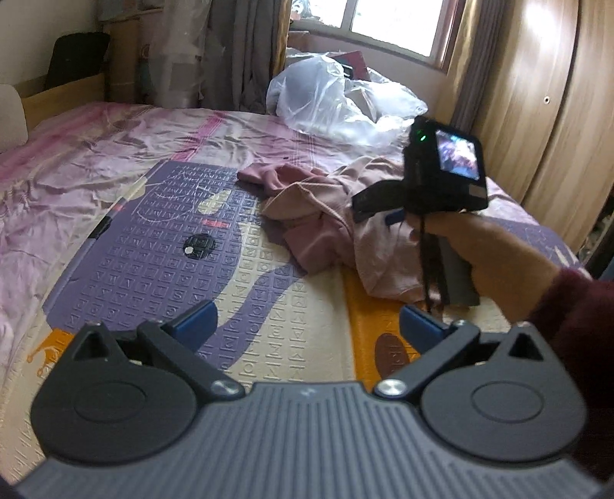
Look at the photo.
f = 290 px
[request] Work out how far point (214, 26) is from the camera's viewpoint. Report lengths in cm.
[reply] Its depth is about 110.3 cm.
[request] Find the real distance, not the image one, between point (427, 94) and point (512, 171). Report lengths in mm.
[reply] Close to 766 mm.
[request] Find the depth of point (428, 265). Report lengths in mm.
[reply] The camera is 270 mm from point (428, 265).
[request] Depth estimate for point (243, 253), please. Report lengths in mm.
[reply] Approximately 401 mm.
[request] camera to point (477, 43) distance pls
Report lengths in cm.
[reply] Its depth is about 127.4 cm.
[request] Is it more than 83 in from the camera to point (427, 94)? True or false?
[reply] false
